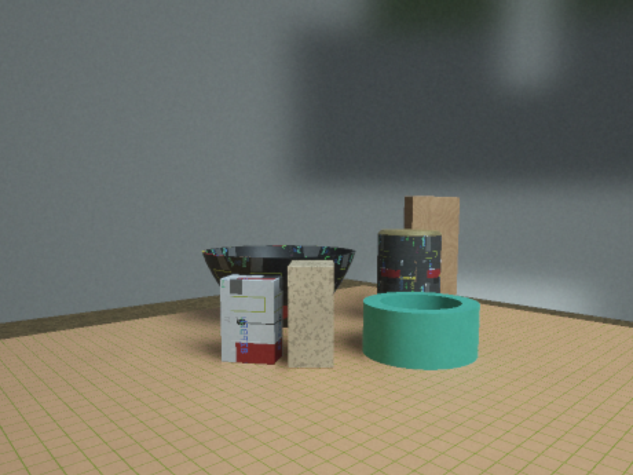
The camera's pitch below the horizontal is 3°.
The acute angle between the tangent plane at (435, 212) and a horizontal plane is 90°.
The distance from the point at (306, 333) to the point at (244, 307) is 5.8 cm.
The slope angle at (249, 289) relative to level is 90°.
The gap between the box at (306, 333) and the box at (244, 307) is 0.8 cm.
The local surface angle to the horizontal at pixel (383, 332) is 90°.
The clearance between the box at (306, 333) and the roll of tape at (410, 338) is 2.8 cm.
